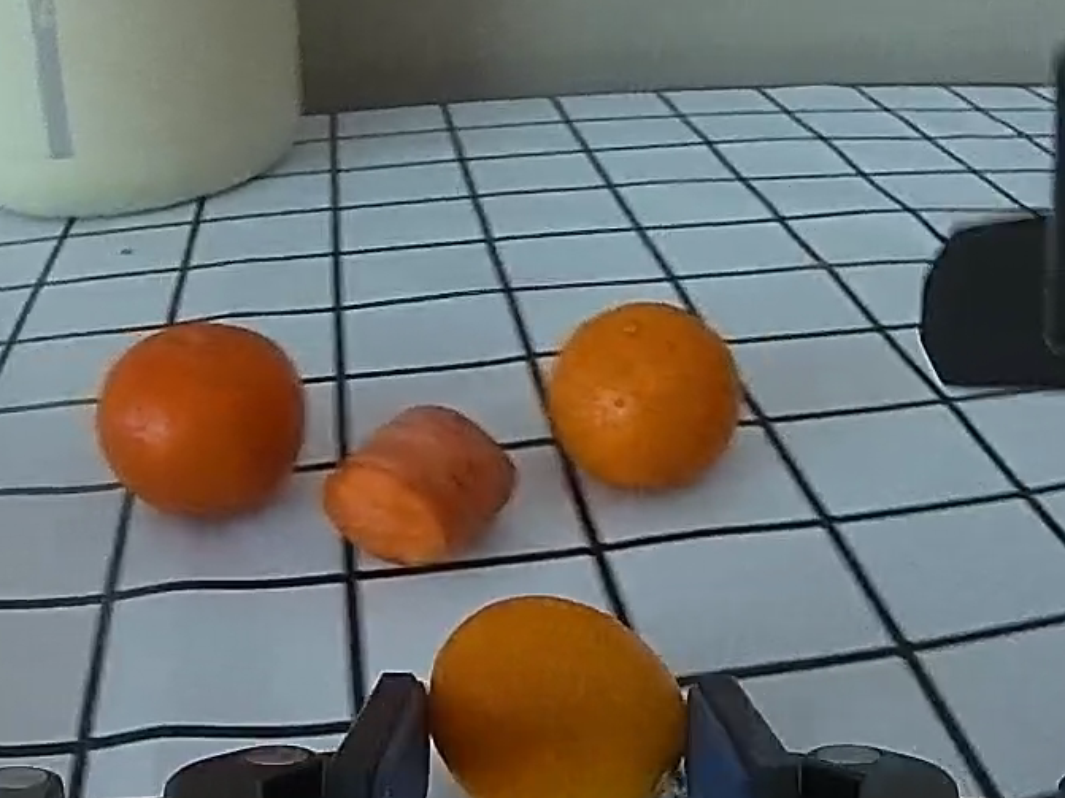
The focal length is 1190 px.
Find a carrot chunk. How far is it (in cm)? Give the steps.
Pixel: (419, 484)
Opposite edges: (362, 553), (480, 429)
Size in the image = √((480 - 362)² + (553 - 429)²) = 171 px
Actual size ≈ 3.1 cm
Depth = focal length × actual size / size in the image = 1190 × 3.1 / 171 = 21.6 cm
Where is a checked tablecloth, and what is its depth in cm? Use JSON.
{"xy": [1038, 595], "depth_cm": 21.0}
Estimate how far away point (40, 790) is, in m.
0.09
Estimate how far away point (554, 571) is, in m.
0.22
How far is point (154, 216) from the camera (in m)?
0.39
